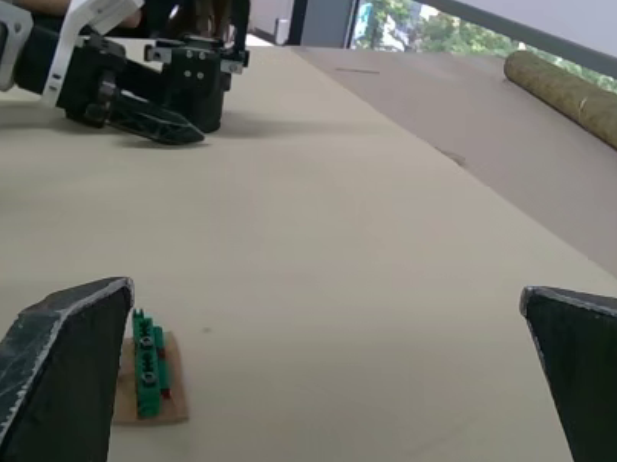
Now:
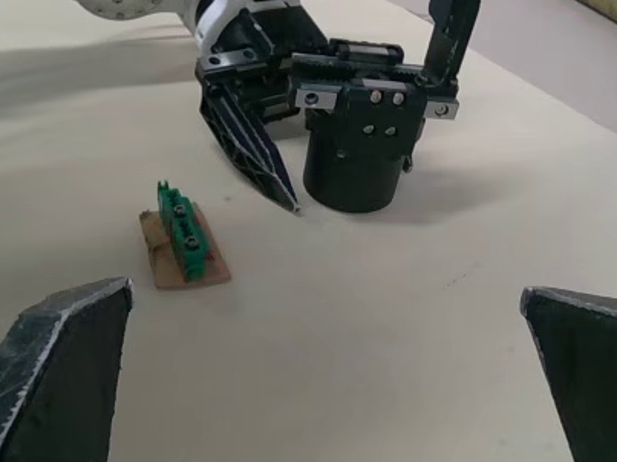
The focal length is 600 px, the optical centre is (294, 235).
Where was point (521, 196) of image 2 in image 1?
[520, 356]
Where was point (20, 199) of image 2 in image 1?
[0, 311]
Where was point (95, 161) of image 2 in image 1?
[85, 278]
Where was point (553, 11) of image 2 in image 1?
[586, 157]
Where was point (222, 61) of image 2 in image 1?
moved
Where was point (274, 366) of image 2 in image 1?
out of view
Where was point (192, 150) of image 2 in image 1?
[183, 275]
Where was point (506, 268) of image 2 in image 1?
[489, 439]
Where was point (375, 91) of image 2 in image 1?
moved
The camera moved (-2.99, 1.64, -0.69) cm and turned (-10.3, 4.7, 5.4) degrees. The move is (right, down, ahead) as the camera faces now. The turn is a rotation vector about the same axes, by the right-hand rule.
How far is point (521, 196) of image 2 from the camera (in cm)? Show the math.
In image 1: (520, 356)
Lens distortion: small
With the camera's turn undone = (520, 356) rotated by (10.3, -4.7, -5.4) degrees = (467, 226)
Disparity in x = 467 - 521 = -54 px
Pixels from centre = 467 - 294 = 173 px
Depth = (focal length * move right - pixels from centre * move ahead) / disparity = (600 * (-2.99) - 173 * (-0.69)) / (-54) = (-1794 - (-119.37)) / (-54) = -1674.63 / (-54) = 31.0 cm
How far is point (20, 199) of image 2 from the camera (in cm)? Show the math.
In image 1: (0, 311)
Lens distortion: small
With the camera's turn undone = (0, 311) rotated by (10.3, -4.7, -5.4) degrees = (-56, 234)
Disparity in x = -56 - 20 = -76 px
Pixels from centre = -56 - 294 = -350 px
Depth = (focal length * move right - pixels from centre * move ahead) / disparity = (600 * (-2.99) - (-350) * (-0.69)) / (-76) = (-1794 - 241.5) / (-76) = -2035.5 / (-76) = 26.8 cm
